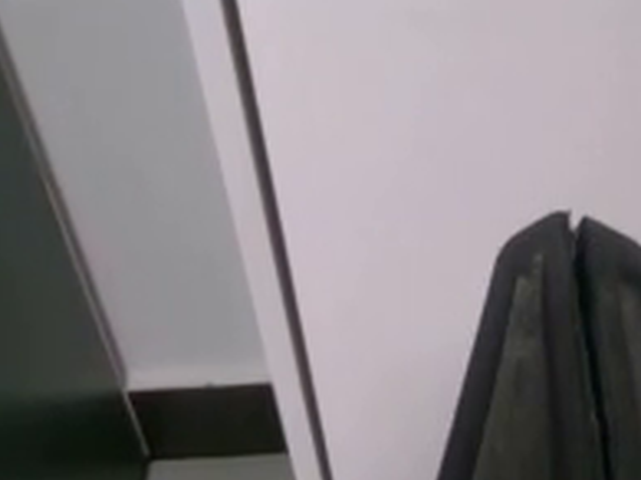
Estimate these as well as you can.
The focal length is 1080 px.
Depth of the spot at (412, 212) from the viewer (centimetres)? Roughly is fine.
34
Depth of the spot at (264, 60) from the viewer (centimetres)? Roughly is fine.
31
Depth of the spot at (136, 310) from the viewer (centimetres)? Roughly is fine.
79
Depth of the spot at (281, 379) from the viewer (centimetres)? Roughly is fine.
39
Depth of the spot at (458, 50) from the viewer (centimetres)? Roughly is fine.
31
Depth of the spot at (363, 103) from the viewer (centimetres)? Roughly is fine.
32
